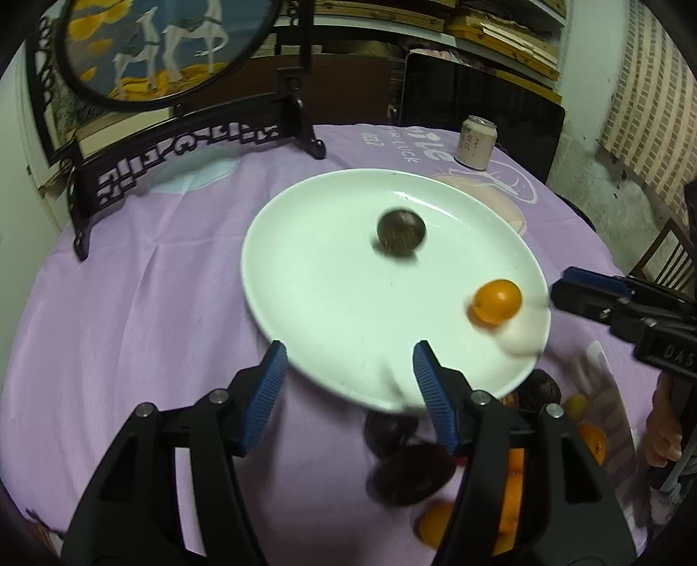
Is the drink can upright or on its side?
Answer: Upright
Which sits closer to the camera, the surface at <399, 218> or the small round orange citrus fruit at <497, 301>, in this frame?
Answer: the small round orange citrus fruit at <497, 301>
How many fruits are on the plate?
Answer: There are two fruits on the plate.
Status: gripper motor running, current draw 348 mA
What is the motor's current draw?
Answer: 348 mA
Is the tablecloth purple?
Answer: Yes, light purple
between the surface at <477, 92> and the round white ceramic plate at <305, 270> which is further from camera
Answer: the surface at <477, 92>
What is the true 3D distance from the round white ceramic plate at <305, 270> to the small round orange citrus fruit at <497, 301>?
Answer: approx. 0.148 metres
